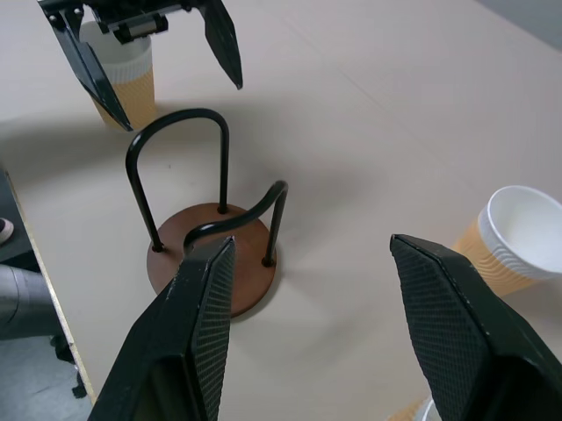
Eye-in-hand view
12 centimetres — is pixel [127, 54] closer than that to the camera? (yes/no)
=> no
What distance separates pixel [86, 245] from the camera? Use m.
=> approx. 0.279 metres
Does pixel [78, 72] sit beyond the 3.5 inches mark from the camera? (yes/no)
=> yes
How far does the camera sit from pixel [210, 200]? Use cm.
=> approx. 31.7 centimetres
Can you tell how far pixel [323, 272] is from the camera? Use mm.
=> approx. 296 millimetres
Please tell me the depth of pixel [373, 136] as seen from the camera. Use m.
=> approx. 0.398 metres
